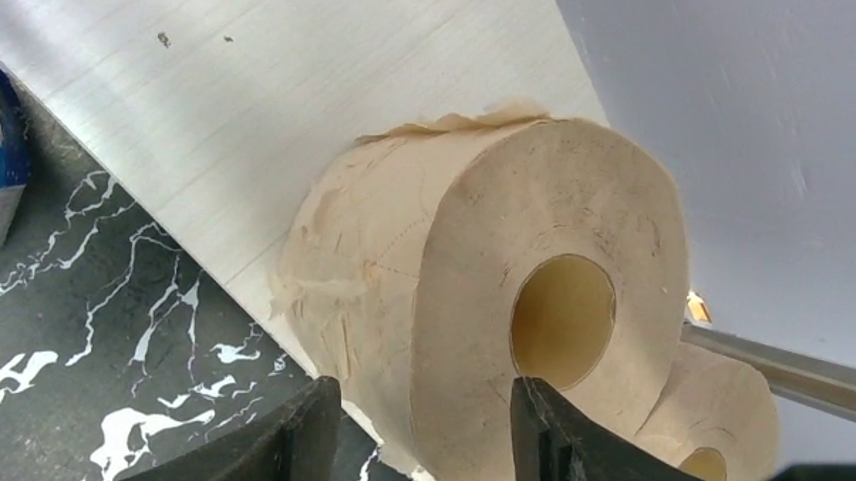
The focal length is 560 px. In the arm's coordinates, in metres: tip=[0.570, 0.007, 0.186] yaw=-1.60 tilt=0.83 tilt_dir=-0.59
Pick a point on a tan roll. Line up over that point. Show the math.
Tan roll: pixel (484, 249)
Where the gripper would land: (425, 387)
Error right in the image: about 0.014 m
Error up in the image: about 0.036 m
Image right, in the arm's axes = (cos(yaw), sin(yaw)) = (cos(-1.60), sin(-1.60)) = (-0.029, -1.000)
Image up, in the arm's axes = (-sin(yaw), cos(yaw)) = (1.000, -0.029)
Move = error right * image right + error up * image up = 0.014 * (-0.029, -1.000) + 0.036 * (1.000, -0.029) = (0.036, -0.015) m
New position = tip + move = (0.570, 0.007) + (0.036, -0.015) = (0.606, -0.008) m
Length of the move = sqrt(0.036^2 + (-0.015)^2) = 0.039 m
Lined up to begin with (within 0.02 m)? 0.039 >= 0.02, so no
